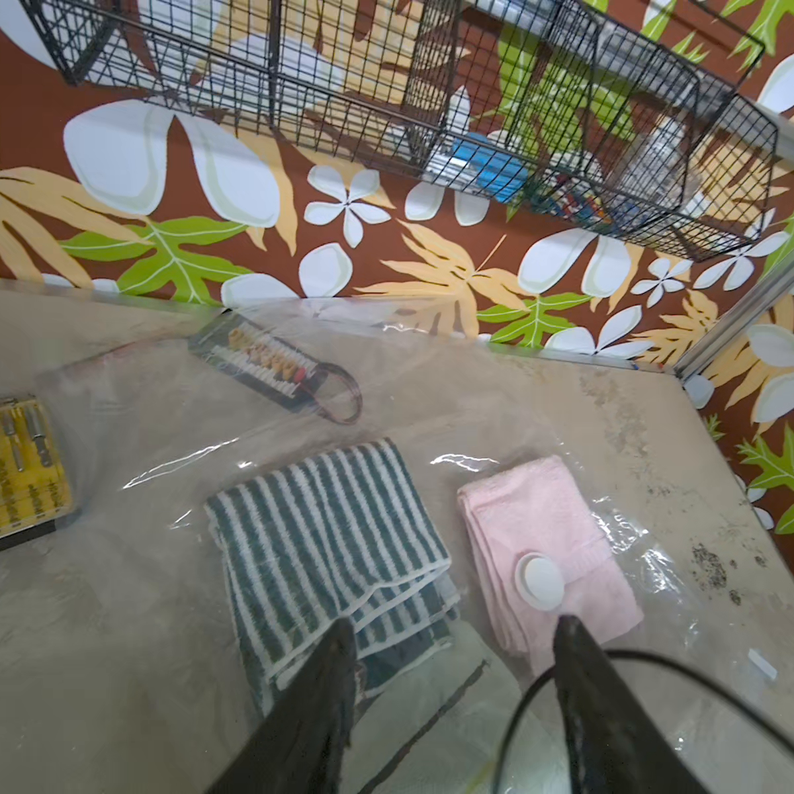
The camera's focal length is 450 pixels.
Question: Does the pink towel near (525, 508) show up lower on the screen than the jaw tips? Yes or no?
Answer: No

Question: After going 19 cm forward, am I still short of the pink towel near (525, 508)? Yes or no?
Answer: Yes

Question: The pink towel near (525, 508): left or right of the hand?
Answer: right

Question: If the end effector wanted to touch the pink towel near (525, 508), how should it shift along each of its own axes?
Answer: Right: 7.2 cm, down: 25.2 cm, forward: 33.1 cm

